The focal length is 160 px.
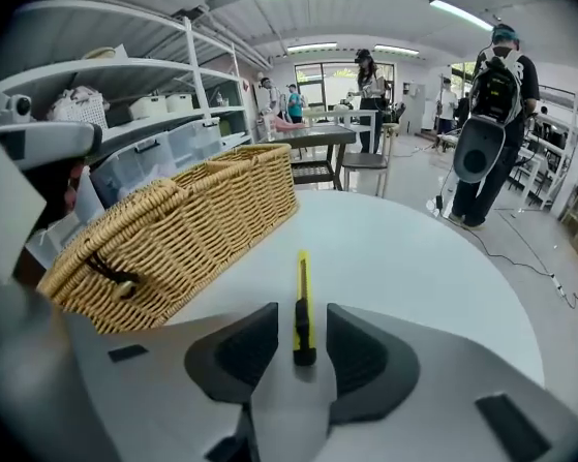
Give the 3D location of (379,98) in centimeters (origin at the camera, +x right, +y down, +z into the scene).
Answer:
(121.1, -186.2, 157.4)

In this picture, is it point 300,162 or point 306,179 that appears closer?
point 306,179

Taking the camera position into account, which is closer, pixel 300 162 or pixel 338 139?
pixel 338 139

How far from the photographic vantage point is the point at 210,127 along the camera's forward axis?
104.5 centimetres

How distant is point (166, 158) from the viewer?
891mm

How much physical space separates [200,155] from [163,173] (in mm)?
320

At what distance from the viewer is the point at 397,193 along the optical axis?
1458mm

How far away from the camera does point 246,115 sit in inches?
79.90

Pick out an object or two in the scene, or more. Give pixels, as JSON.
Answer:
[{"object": "knife", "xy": [303, 307]}, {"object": "basket", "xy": [179, 227]}]

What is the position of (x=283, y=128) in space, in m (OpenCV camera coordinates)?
(-0.123, -1.829, 2.529)

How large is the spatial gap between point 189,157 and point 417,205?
81.88 inches

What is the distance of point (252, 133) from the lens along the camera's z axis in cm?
230.5

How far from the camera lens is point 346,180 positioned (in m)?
1.24

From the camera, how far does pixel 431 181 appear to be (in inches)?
61.34

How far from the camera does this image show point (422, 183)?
155.4 cm

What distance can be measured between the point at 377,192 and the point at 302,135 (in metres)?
0.99

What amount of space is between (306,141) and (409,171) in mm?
1980
